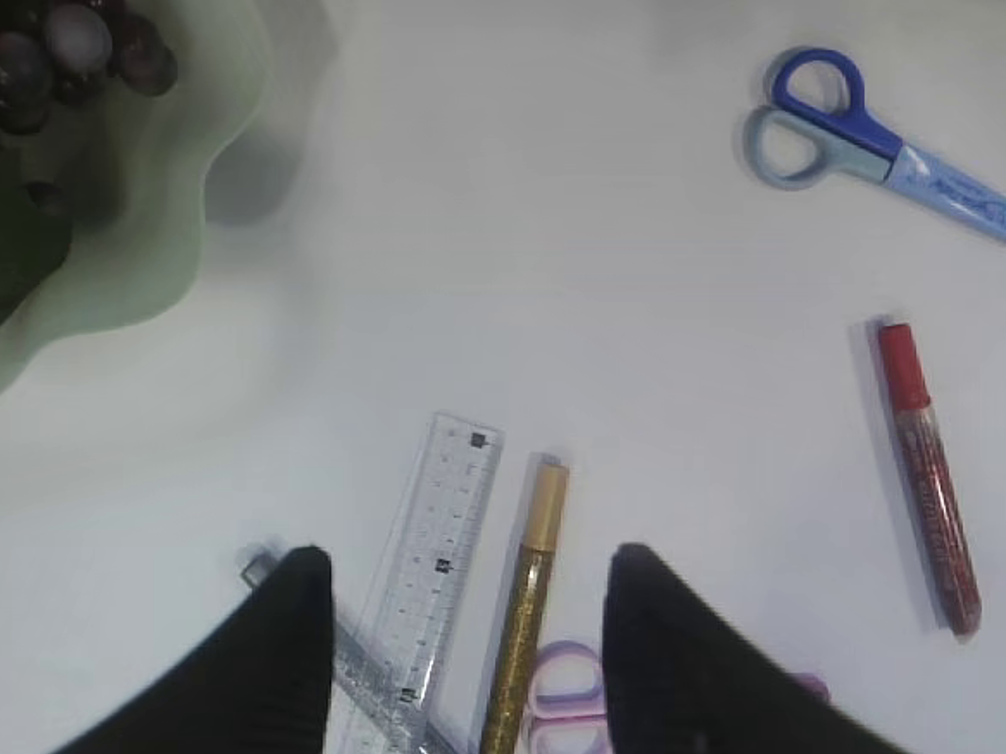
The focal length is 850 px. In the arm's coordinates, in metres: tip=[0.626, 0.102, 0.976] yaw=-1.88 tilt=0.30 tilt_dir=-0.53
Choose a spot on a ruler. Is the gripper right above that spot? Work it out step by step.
Ruler: at (430, 599)
Going straight down, the gripper lands at: (427, 420)
Gap right in the image ≈ 0.001 m
Gap up in the image ≈ -0.070 m
Image right, in the arm's axes = (cos(yaw), sin(yaw)) = (cos(-1.88), sin(-1.88)) = (-0.304, -0.953)
Image up, in the arm's axes = (-sin(yaw), cos(yaw)) = (0.953, -0.304)
Move = gap right × image right + gap up × image up = 0.001 × (-0.304, -0.953) + (-0.070) × (0.953, -0.304) = (-0.067, 0.020) m
New position = tip + move = (0.626, 0.102) + (-0.067, 0.020) = (0.559, 0.122) m
Distance to move = √((-0.067)² + 0.020²) = 0.070 m
Lined up (within 0.02 m)? 0.070 ≥ 0.02, so no
